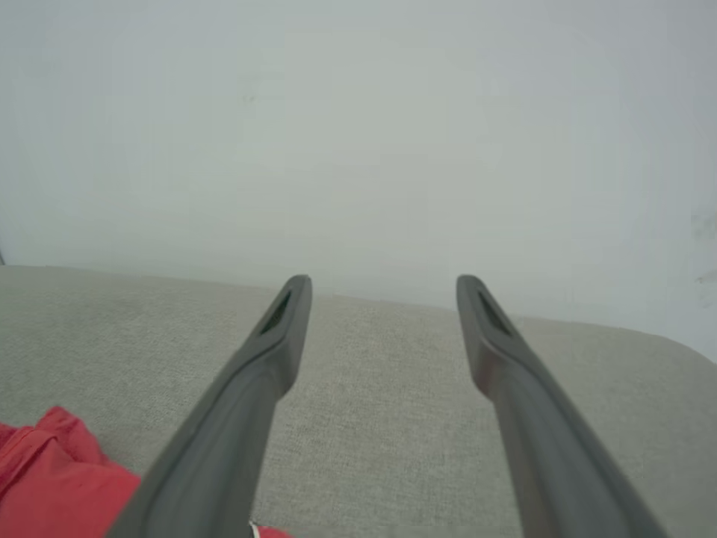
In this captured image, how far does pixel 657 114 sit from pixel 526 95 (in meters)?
0.179

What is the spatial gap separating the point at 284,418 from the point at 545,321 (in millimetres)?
351

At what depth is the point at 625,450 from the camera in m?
0.269

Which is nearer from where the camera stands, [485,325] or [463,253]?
[485,325]

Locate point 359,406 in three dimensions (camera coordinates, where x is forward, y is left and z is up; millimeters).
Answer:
(303, -1, -113)

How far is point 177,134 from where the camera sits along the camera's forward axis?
2.090 ft

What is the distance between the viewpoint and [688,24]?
0.423 m

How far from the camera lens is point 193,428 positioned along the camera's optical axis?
65 mm

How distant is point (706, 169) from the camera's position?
47.6 centimetres

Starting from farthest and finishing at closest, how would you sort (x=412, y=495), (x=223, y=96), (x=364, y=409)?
1. (x=223, y=96)
2. (x=364, y=409)
3. (x=412, y=495)

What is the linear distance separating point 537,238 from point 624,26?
301 mm

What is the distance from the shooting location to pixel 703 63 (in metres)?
0.434

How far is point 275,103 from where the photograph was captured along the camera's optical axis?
1.897ft

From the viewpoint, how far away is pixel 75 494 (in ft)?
0.654

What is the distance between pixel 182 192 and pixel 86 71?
0.832 feet

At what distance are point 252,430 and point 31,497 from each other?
0.221m

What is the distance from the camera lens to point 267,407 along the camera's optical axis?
0.252ft

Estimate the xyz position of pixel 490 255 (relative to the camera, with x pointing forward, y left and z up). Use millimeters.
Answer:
(594, -217, 23)

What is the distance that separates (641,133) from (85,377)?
2.343ft

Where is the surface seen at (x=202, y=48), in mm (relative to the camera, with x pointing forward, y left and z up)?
(571, 244, 344)

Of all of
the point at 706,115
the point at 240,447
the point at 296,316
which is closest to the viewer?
the point at 240,447

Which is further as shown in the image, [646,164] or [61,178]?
[61,178]
